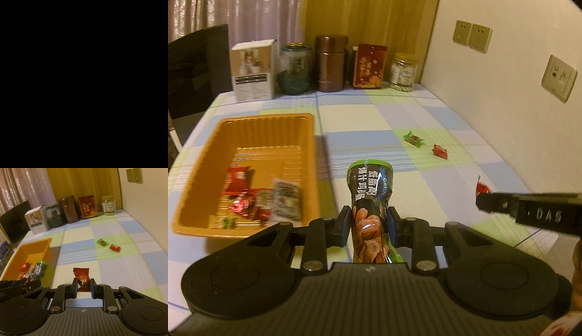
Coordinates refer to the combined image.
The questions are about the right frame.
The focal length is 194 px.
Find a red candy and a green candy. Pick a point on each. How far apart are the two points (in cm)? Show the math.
Red candy: pixel (440, 152), depth ≈ 41.9 cm
Green candy: pixel (413, 139), depth ≈ 44.2 cm
Gap across the image ≈ 6.5 cm
Depth gap = 44.2 - 41.9 = 2.3 cm
Total distance = sqrt(gap across the image^2 + depth gap^2) = sqrt(6.5^2 + 2.3^2) = 6.9 cm
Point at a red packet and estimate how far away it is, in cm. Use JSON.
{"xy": [237, 181], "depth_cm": 26.6}
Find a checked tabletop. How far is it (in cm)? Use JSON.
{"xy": [364, 124], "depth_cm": 48.8}
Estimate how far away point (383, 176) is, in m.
0.177
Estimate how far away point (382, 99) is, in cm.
61.7
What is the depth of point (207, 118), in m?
0.418
